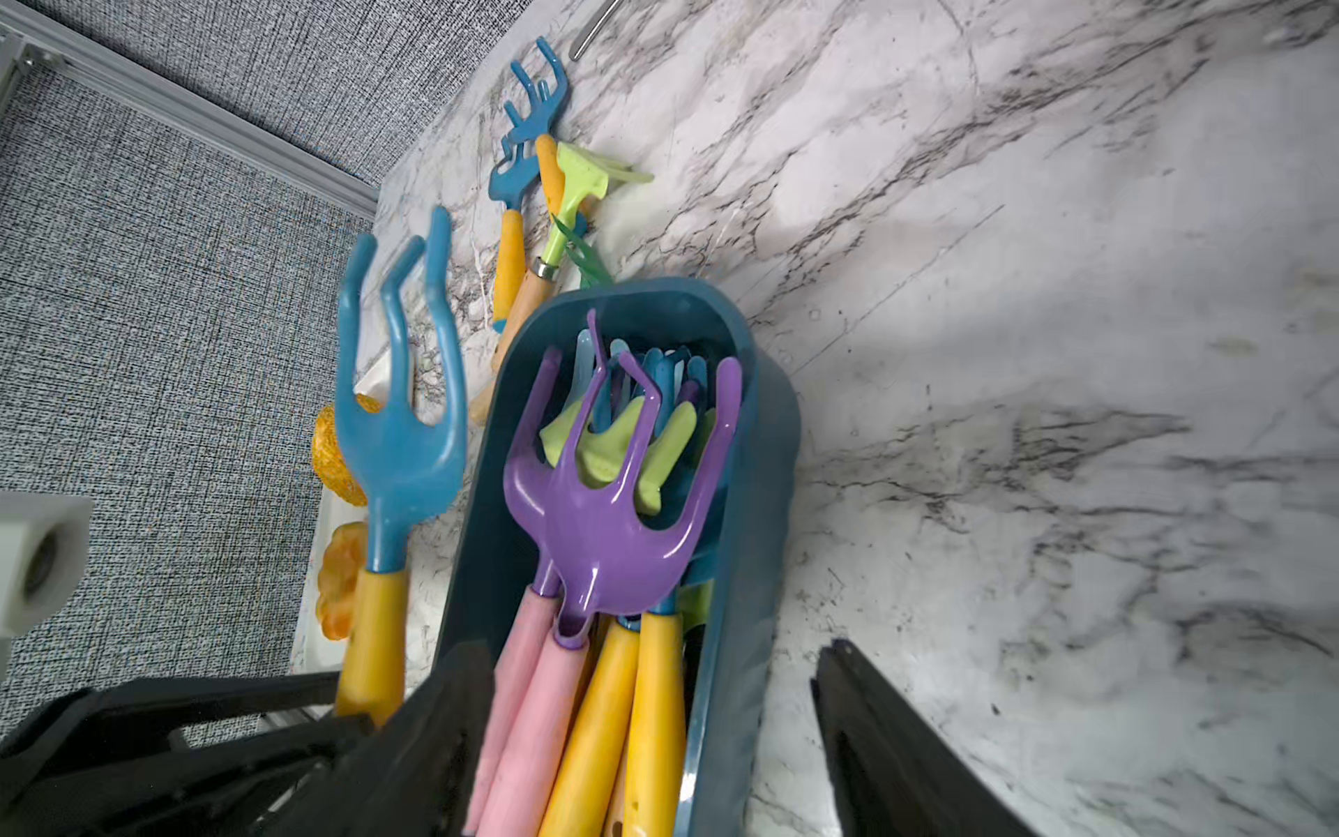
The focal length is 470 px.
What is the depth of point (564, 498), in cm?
18.9
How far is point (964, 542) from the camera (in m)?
0.16
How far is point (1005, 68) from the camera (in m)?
0.18
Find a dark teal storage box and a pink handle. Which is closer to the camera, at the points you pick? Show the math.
Dark teal storage box: at (657, 312), depth ≈ 20.8 cm
Pink handle: at (523, 782), depth ≈ 18.2 cm
Comparison: 18.2 < 20.8
Closer to the camera: pink handle
